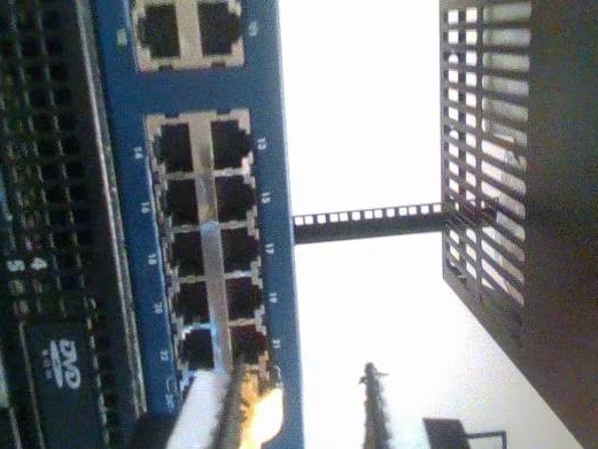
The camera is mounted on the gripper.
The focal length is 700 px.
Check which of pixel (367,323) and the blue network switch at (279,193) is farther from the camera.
Pixel (367,323)
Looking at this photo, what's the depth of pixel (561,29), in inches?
13.9 inches
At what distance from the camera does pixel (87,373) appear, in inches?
7.2 inches
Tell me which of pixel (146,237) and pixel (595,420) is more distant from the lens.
Pixel (595,420)
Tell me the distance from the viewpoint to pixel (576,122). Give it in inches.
13.6 inches
